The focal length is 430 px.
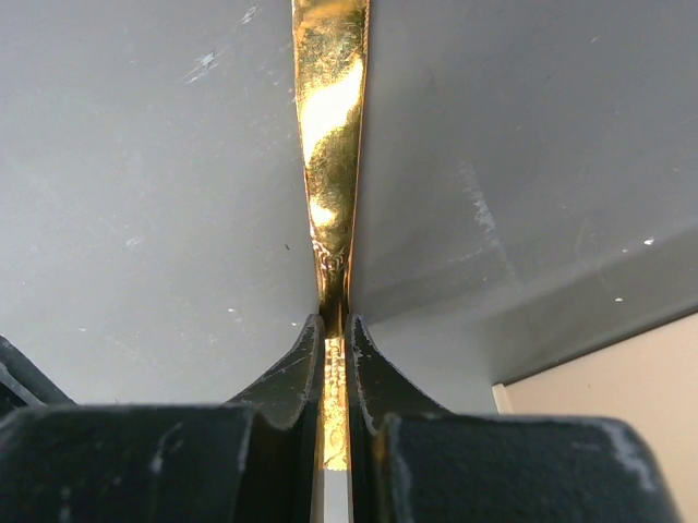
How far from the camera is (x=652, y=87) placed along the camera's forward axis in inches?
4.37

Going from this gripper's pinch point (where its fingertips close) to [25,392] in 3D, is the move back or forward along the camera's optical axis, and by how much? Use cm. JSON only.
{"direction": "forward", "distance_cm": 5.2}

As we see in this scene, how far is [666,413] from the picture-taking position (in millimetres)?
122

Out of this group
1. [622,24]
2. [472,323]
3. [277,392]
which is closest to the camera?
[277,392]

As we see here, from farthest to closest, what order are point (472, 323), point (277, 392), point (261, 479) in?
point (472, 323), point (277, 392), point (261, 479)

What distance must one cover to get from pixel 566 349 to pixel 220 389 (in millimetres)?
133

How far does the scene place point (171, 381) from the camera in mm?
173

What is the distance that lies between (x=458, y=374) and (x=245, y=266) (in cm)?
8.8

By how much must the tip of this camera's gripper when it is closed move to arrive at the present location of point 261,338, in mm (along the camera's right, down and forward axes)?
(-29, 7, 10)

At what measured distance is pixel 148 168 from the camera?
131mm

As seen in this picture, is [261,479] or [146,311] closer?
[261,479]

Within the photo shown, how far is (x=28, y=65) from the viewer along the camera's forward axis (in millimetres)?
119

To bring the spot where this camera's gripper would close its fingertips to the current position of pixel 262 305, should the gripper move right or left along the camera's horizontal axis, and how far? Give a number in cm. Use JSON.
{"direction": "left", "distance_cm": 2.7}

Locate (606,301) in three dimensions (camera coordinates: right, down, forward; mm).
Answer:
(86, 12, 141)

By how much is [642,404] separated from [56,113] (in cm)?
19.6

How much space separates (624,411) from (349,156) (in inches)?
4.47

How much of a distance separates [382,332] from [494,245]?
0.162 ft

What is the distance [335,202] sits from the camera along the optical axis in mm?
129

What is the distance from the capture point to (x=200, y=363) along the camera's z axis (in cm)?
16.7

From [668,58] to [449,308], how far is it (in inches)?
3.59

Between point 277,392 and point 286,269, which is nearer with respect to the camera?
point 277,392

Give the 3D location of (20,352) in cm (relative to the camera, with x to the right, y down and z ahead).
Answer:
(-13.8, 3.7, 17.7)

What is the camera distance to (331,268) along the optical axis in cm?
14.0

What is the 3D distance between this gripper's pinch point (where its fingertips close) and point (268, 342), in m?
0.030

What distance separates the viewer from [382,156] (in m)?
0.124

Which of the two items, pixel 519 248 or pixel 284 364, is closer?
pixel 284 364

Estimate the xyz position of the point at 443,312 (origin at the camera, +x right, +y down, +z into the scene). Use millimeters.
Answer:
(33, 16, 148)
